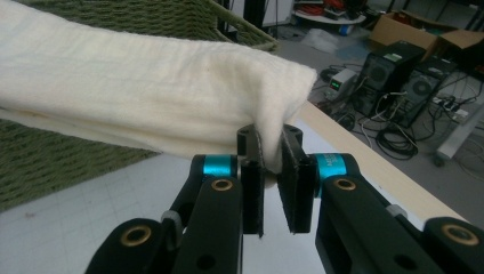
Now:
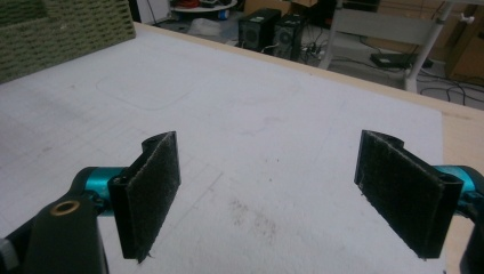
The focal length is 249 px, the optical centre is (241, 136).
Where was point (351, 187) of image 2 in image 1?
out of view
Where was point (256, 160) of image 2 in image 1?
out of view
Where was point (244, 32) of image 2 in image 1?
[371, 67]
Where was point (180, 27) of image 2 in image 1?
[295, 34]
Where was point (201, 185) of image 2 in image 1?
out of view
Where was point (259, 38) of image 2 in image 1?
[387, 80]
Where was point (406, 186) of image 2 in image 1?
on the gripper
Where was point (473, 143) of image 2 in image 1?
out of view
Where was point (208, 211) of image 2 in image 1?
out of view
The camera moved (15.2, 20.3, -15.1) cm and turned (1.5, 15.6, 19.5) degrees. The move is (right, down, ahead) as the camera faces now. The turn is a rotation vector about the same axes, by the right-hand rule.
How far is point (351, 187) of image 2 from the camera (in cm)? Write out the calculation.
Match in image 1: out of view, so can't triangulate
Depth ≈ 24.4 cm
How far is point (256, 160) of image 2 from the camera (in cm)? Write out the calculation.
Match in image 1: out of view, so can't triangulate
Depth ≈ 26.9 cm
